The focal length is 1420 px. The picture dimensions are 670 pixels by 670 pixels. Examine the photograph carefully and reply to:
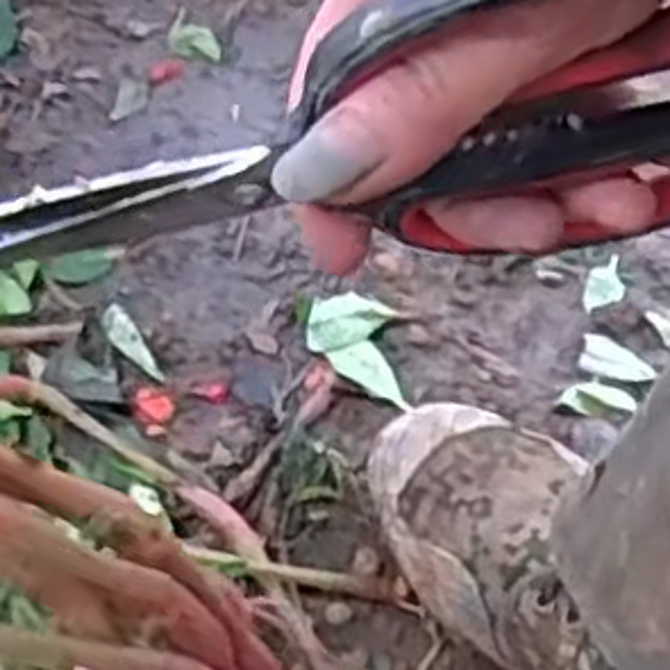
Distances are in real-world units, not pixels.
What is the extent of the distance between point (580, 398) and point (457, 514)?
0.102 metres

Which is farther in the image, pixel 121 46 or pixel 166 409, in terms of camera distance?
pixel 121 46

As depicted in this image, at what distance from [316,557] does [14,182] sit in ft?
0.791

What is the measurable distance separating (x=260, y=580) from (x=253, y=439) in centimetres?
7.3

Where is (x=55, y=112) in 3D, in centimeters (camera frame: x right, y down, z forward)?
(-14.7, -11.7, 73.4)

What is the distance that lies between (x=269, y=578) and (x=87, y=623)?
0.217 m

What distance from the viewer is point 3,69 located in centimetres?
73.5

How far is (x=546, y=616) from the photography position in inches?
22.17

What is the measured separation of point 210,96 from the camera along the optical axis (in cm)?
76.0

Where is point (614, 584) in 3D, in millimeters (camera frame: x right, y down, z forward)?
(98, 87, 521)

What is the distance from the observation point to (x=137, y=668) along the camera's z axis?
396mm

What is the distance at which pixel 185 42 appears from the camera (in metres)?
0.768

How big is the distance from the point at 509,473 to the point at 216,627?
0.223 meters

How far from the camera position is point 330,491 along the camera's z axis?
2.109 feet

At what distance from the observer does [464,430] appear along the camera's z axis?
0.622 m

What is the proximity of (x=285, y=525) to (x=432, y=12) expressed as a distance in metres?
0.417

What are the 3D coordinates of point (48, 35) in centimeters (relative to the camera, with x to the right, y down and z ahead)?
(-15.6, -16.4, 75.7)

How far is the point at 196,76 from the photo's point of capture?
2.508 ft

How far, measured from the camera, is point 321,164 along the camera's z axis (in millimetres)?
254

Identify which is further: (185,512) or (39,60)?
(39,60)
